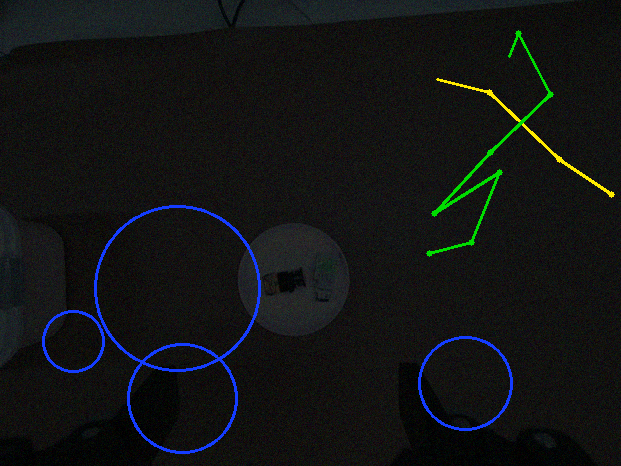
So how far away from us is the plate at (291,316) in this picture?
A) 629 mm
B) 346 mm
A

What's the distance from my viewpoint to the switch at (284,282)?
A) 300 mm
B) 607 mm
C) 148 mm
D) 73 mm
B

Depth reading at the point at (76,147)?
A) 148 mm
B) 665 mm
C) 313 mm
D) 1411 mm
B

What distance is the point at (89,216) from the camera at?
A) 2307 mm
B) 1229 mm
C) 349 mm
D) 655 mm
D

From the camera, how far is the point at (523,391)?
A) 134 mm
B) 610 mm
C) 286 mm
B

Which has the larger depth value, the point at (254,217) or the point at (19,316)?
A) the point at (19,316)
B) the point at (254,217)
B

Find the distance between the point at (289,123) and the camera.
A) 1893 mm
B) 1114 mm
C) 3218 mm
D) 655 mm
D

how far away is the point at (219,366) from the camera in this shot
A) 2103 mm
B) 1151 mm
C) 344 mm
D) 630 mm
D

